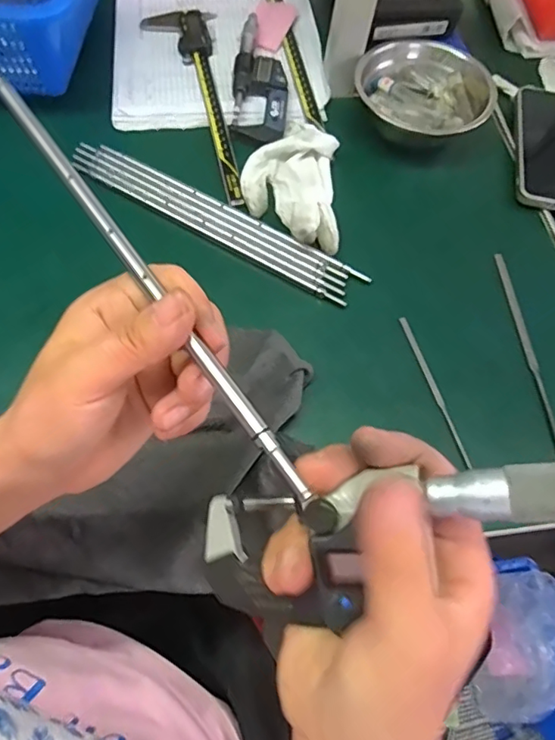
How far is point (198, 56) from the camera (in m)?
0.512
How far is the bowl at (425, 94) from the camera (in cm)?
51.2
